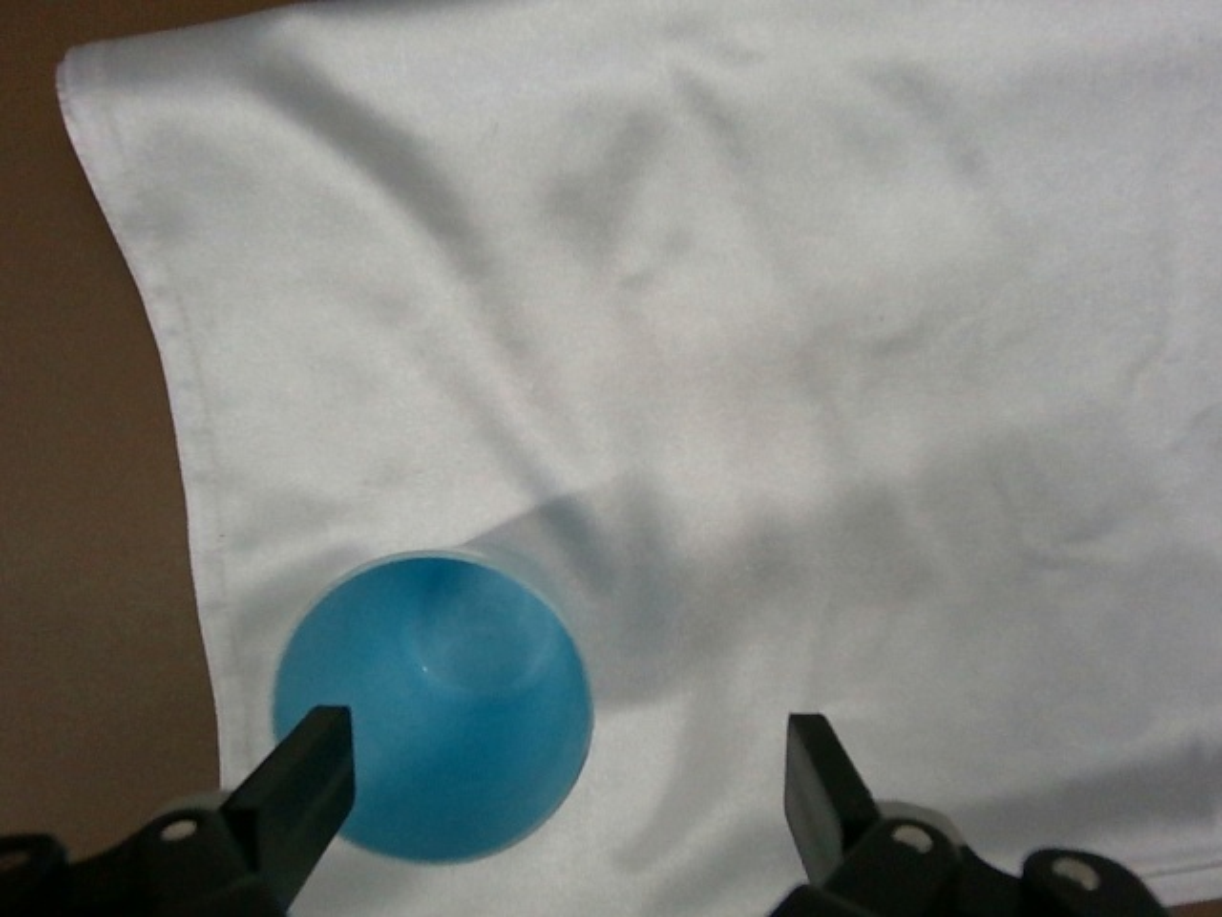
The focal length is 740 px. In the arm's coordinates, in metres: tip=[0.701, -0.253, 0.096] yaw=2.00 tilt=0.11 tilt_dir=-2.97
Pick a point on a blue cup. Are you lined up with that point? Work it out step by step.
Blue cup: at (434, 705)
Going straight down, the gripper lands at: (576, 695)
Gap right in the image ≈ -0.049 m
Gap up in the image ≈ -0.016 m
Image right, in the arm's axes = (cos(yaw), sin(yaw)) = (cos(2.00), sin(2.00)) = (-0.416, 0.909)
Image up, in the arm's axes = (-sin(yaw), cos(yaw)) = (-0.909, -0.416)
Move = gap right * image right + gap up * image up = -0.049 * (-0.416, 0.909) + (-0.016) * (-0.909, -0.416) = (0.035, -0.038) m
New position = tip + move = (0.701, -0.253) + (0.035, -0.038) = (0.736, -0.291) m
Length of the move = sqrt(0.035^2 + (-0.038)^2) = 0.052 m
Lined up (within 0.02 m)? 0.052 >= 0.02, so no
